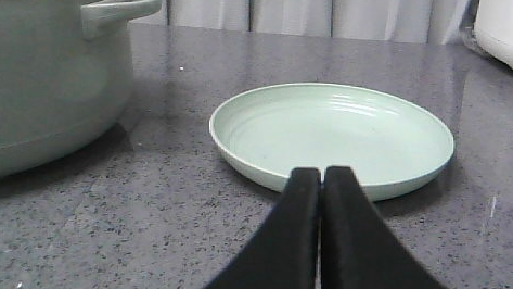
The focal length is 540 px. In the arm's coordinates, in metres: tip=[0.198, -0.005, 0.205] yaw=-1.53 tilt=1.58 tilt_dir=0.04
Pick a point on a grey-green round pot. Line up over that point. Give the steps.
Grey-green round pot: at (55, 73)
Where the gripper would land: below the picture
Offset right in the picture ≈ -0.170 m
Offset up in the picture ≈ 0.233 m
Picture right, in the arm's axes = (cos(yaw), sin(yaw)) = (cos(-1.53), sin(-1.53)) = (0.041, -0.999)
Picture up, in the arm's axes = (-sin(yaw), cos(yaw)) = (0.999, 0.041)
Move = offset right · picture right + offset up · picture up = -0.170 · (0.041, -0.999) + 0.233 · (0.999, 0.041) = (0.226, 0.179) m
New position = tip + move = (0.198, -0.005) + (0.226, 0.179) = (0.424, 0.174) m
Distance to move = √(0.226² + 0.179²) = 0.288 m
Lined up to begin with (within 0.02 m)? 0.288 ≥ 0.02, so no
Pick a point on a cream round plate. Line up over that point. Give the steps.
Cream round plate: at (274, 129)
Where the gripper would land: below the picture
Offset right in the picture ≈ -0.031 m
Offset up in the picture ≈ 0.323 m
Picture right, in the arm's axes = (cos(yaw), sin(yaw)) = (cos(-1.53), sin(-1.53)) = (0.041, -0.999)
Picture up, in the arm's axes = (-sin(yaw), cos(yaw)) = (0.999, 0.041)
Move = offset right · picture right + offset up · picture up = -0.031 · (0.041, -0.999) + 0.323 · (0.999, 0.041) = (0.321, 0.044) m
New position = tip + move = (0.198, -0.005) + (0.321, 0.044) = (0.519, 0.039) m
Distance to move = √(0.321² + 0.044²) = 0.324 m
Lined up to begin with (within 0.02 m)? 0.324 ≥ 0.02, so no
